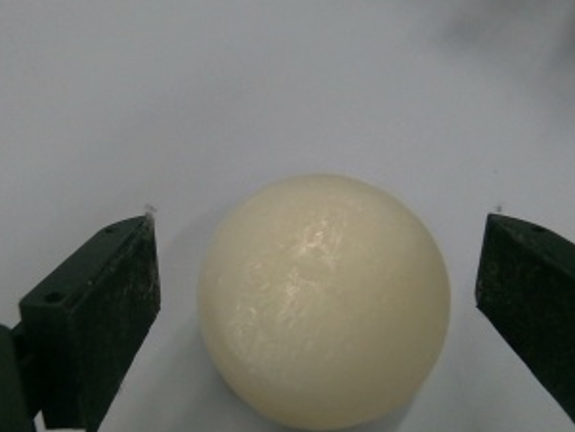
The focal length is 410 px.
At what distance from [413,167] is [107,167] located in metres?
0.12

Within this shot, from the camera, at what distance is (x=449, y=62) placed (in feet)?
0.61

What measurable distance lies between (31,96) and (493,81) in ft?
0.65

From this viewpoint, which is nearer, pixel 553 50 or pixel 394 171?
pixel 394 171

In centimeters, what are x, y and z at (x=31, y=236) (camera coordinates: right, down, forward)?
(-8.9, 0.7, 14.0)

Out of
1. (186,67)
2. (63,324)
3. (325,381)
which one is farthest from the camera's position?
(186,67)

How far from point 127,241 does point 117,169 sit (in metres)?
0.08

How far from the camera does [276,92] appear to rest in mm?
174

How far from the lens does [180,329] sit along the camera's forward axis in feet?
0.42

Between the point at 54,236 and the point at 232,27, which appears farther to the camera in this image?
the point at 232,27

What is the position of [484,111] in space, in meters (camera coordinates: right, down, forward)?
(0.081, -0.043, 0.173)

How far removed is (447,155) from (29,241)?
15.6 centimetres

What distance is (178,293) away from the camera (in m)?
0.13

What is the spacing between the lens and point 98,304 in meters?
0.07

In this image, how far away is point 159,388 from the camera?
0.393ft

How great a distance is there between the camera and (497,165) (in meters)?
0.16

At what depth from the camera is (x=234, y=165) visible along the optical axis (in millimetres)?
156
